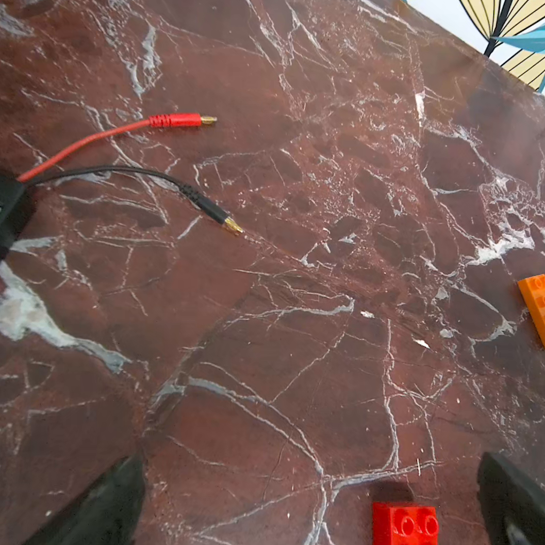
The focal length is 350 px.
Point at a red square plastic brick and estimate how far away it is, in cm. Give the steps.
Pixel: (405, 524)
Opposite edges: (373, 542), (437, 541)
Apparent size = √((437 - 373)² + (542 - 541)²) = 64 px
Actual size ≈ 3.6 cm
Distance = focal length · actual size / apparent size = 350 · 3.6 / 64 = 19.7 cm
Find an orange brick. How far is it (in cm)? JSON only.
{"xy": [542, 298], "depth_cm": 32.1}
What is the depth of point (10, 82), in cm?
20.6
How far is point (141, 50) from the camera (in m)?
0.251
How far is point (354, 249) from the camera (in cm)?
26.9
